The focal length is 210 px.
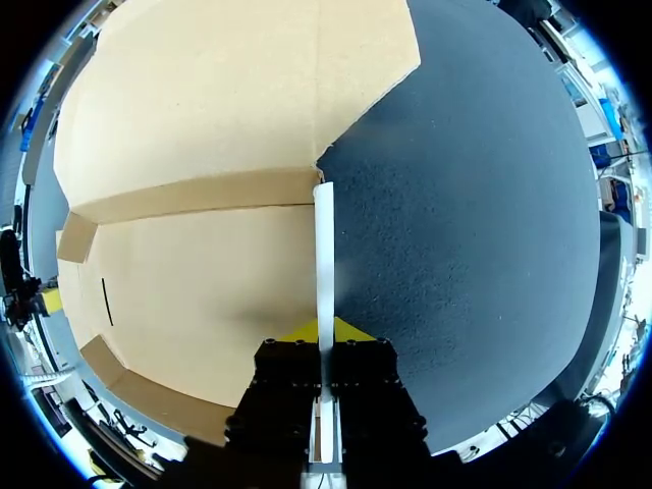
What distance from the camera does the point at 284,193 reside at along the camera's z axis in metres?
0.105

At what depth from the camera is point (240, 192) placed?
10.5cm

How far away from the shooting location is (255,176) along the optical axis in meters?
0.104

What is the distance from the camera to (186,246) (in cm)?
10.1

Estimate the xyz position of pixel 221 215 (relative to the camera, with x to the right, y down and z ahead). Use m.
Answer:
(-0.055, -0.015, 0.101)

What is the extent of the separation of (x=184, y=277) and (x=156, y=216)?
0.162 ft

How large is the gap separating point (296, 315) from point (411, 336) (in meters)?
0.066

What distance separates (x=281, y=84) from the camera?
10.0cm

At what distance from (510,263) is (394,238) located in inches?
3.76

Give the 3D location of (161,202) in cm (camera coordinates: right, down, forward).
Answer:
(-10.6, -2.7, 10.4)

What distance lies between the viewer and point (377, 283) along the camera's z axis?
107mm

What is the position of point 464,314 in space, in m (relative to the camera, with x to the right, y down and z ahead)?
(0.086, 0.044, 0.111)

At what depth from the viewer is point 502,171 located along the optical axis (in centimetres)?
10.6

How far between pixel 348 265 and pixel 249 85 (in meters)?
0.125

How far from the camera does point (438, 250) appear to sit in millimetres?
108

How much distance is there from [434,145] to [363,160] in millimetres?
46

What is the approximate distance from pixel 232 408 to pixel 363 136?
0.188 metres

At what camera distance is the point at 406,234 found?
4.22 inches
